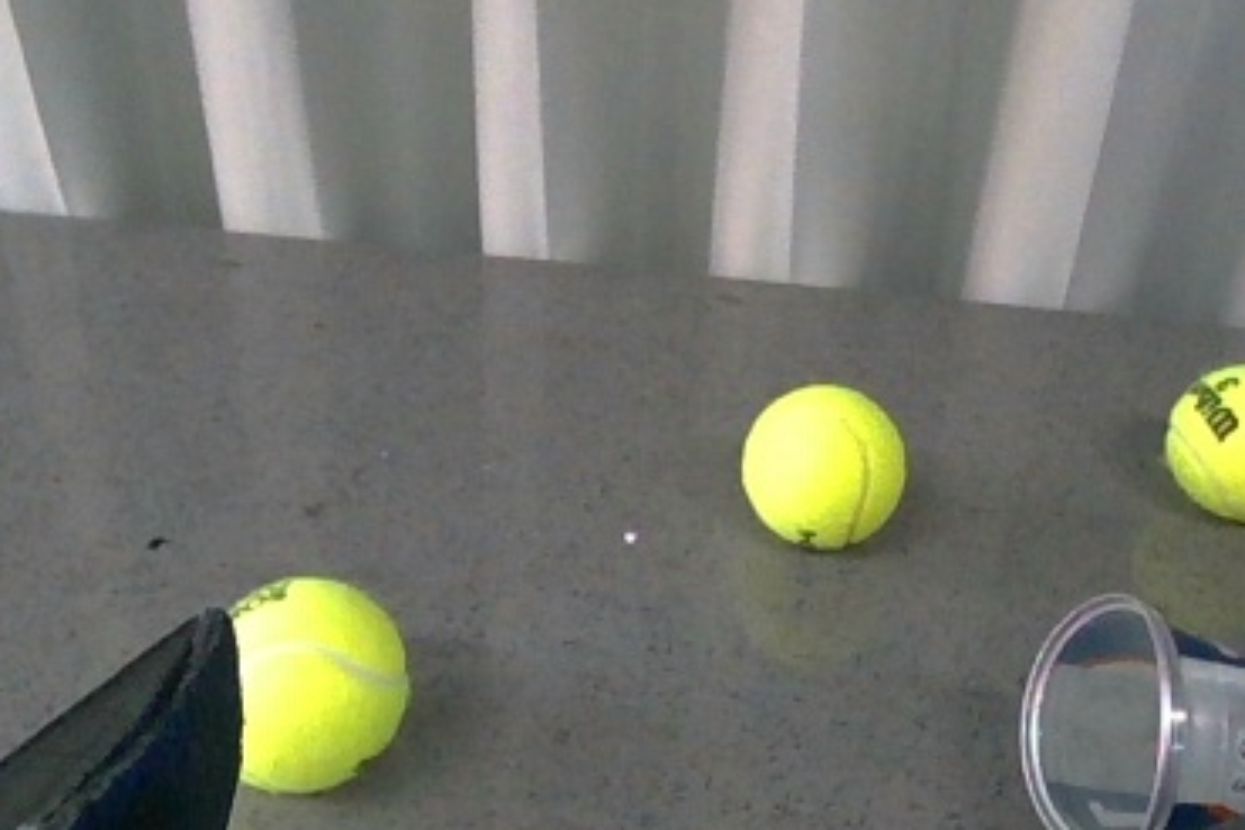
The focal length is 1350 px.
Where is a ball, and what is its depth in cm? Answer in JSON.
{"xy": [828, 450], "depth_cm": 52.9}
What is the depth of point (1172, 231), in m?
0.73
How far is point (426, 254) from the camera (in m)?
0.78
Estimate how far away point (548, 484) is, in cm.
58.8
